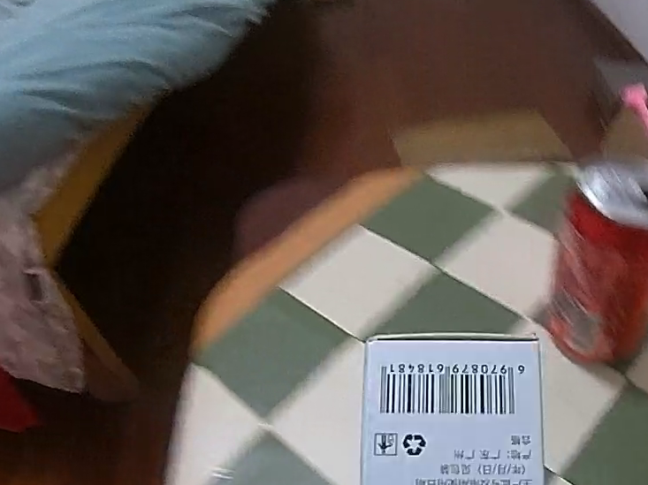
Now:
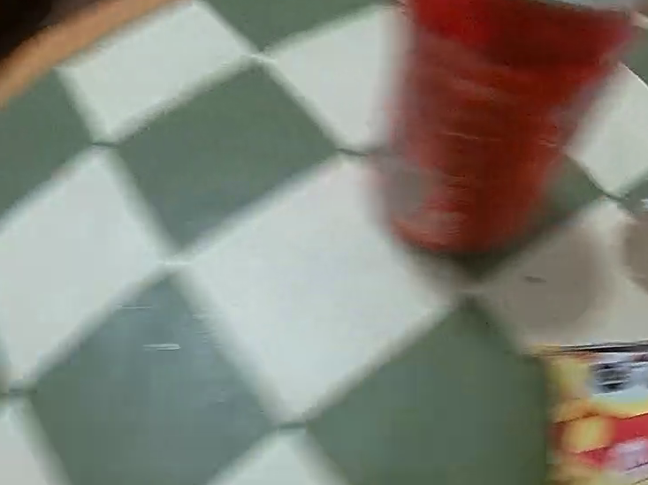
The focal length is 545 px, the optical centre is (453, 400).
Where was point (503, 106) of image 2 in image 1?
[636, 274]
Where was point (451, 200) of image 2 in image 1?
[609, 332]
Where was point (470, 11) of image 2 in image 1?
[618, 235]
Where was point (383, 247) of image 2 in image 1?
[569, 367]
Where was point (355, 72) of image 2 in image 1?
[503, 266]
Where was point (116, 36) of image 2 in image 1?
[316, 261]
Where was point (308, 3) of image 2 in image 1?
[446, 222]
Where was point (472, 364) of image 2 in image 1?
[640, 417]
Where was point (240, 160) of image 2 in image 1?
[461, 334]
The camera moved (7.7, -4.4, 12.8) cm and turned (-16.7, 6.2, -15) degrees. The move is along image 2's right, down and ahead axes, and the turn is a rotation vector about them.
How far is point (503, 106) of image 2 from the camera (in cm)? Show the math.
In image 1: (636, 274)
Lens distortion: too large to triangulate
Depth by eye ≈ 11.5 cm
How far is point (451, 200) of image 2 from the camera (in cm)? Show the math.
In image 1: (609, 332)
Lens distortion: too large to triangulate
Depth by eye ≈ 15.7 cm
